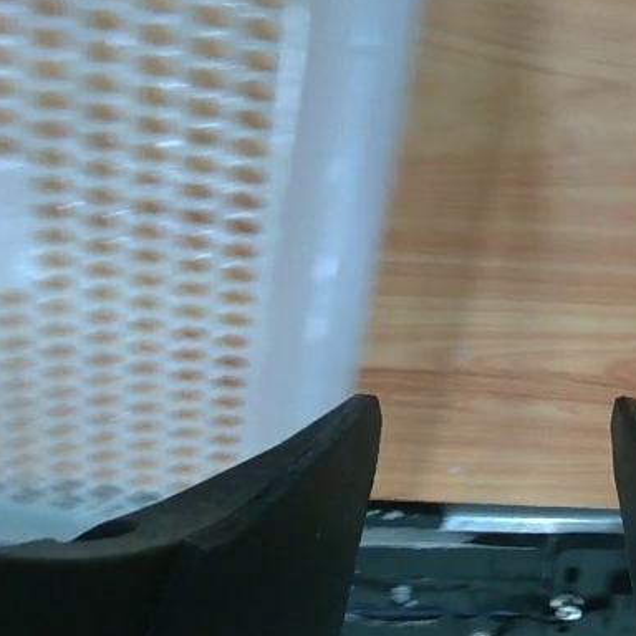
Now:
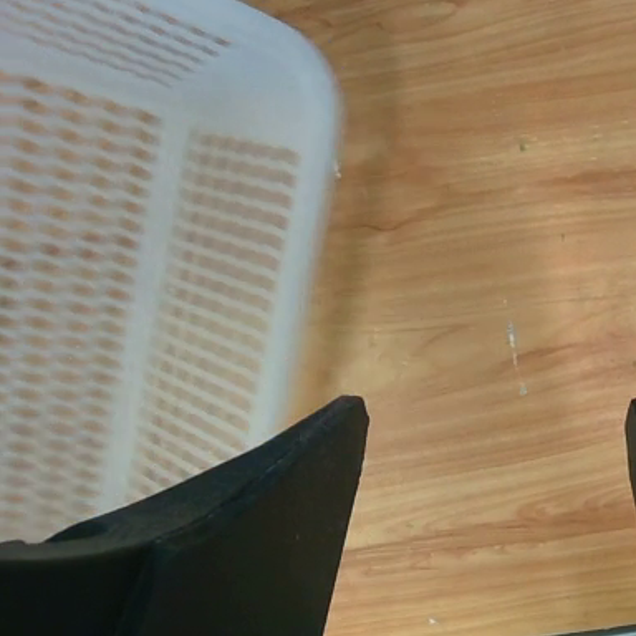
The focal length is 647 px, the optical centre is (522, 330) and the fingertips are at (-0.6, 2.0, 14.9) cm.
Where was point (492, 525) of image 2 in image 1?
[570, 377]
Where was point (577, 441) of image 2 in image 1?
out of view
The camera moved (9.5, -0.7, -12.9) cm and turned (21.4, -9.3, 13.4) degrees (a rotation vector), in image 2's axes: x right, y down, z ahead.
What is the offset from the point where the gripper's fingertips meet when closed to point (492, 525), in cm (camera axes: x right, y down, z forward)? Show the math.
Same point in image 1: (570, 377)
Lens distortion: small
Corrected for the turn = (570, 377) rotated by (-21.4, 9.3, -13.4) degrees = (731, 614)
Shift in x = 731 - 492 = 239 px
Pixels from centre = 731 - 522 = 209 px
Depth = (focal length * move right - pixels from centre * move ahead) / shift = (647 * 9.5 - 209 * (-12.9)) / 239 = (6146.5 - (-2696.1)) / 239 = 8842.6 / 239 = 37.0 cm
Right of the camera = (x - centre x) * depth / focal length = (492 - 522) * 37.0 / 647 = -1.7 cm
Down from the camera = (y - centre y) * depth / focal length = (525 - 330) * 37.0 / 647 = 11.2 cm
Offset = (right, down, depth) - fingertips = (-1.7, 11.2, 37.0) - (-0.6, 2.0, 14.9) = (-1.1, 9.2, 22.1) cm
Is that point where the fingertips would close? no
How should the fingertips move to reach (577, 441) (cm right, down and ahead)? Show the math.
Same point in image 1: out of view, so can't triangulate
Depth ~ 36.6 cm
Right of the camera = (x - centre x) * depth / focal length = (577 - 522) * 36.6 / 647 = 3.1 cm
Down from the camera = (y - centre y) * depth / focal length = (441 - 330) * 36.6 / 647 = 6.3 cm
Offset = (right, down, depth) - fingertips = (3.1, 6.3, 36.6) - (-0.6, 2.0, 14.9) = (3.7, 4.3, 21.7) cm
Is that point where the fingertips would close? no
